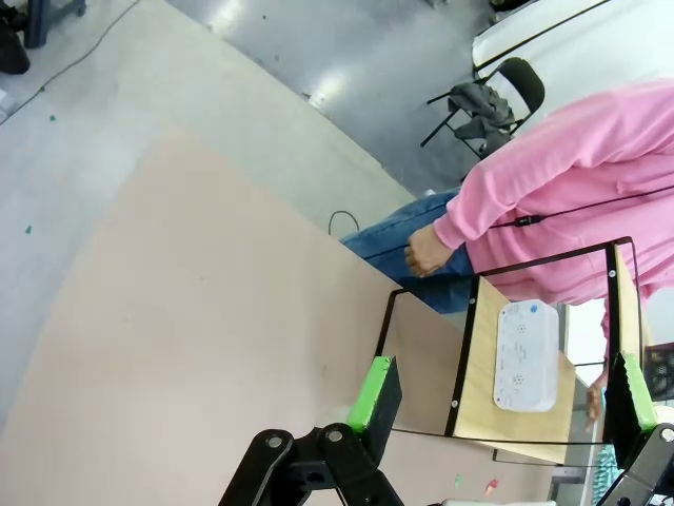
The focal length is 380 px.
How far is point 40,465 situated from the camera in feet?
0.80
